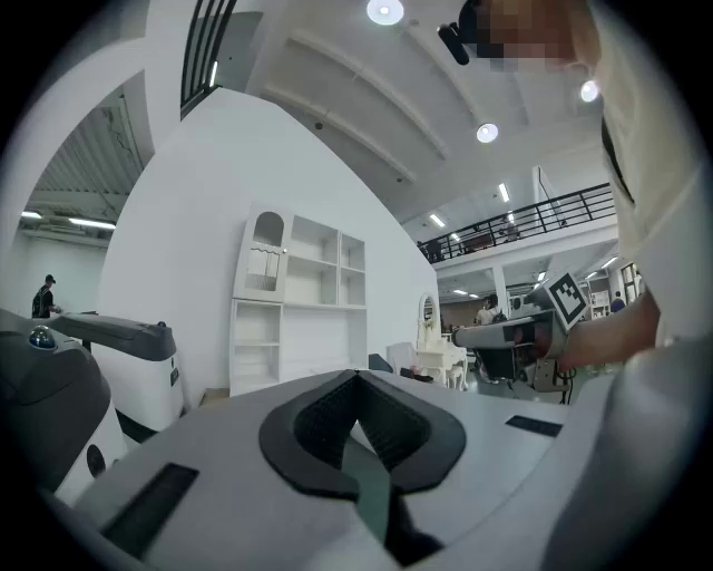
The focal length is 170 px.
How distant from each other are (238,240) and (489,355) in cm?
145.6

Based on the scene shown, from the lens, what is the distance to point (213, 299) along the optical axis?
3.012ft

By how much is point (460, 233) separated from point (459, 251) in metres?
0.79

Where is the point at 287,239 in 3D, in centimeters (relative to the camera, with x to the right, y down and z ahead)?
(-46.9, -31.5, 106.9)

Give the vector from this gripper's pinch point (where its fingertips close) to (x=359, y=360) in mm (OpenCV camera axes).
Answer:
(11, 616, 1303)

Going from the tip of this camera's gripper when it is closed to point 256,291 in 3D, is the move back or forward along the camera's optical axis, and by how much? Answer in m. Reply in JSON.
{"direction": "forward", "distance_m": 0.789}

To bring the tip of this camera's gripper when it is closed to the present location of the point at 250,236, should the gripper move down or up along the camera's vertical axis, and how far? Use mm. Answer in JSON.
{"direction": "up", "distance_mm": 353}

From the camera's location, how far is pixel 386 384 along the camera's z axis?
90 millimetres

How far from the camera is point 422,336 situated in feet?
7.57

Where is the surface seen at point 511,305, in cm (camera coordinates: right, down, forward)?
(387.9, 49.0, 331.3)

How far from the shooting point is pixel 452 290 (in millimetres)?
5884

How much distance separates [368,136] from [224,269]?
5.55m

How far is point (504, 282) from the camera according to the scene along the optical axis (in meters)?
3.36

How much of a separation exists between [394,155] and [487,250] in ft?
13.42

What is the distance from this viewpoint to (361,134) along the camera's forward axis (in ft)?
13.23

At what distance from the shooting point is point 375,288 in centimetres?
188.4

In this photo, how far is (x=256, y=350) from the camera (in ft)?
3.42

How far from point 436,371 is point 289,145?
3.15m

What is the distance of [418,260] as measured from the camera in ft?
8.71

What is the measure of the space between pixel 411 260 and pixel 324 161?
1.83m

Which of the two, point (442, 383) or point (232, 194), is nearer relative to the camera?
point (232, 194)

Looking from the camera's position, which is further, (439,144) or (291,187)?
(439,144)

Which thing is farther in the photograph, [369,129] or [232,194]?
[369,129]

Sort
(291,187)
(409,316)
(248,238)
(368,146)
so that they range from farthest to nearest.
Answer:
(368,146) → (409,316) → (291,187) → (248,238)

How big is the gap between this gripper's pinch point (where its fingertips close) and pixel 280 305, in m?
1.01

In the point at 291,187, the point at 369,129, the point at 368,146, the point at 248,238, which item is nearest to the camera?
the point at 248,238

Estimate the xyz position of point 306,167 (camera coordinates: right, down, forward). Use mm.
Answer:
(-548, -1285, 1570)
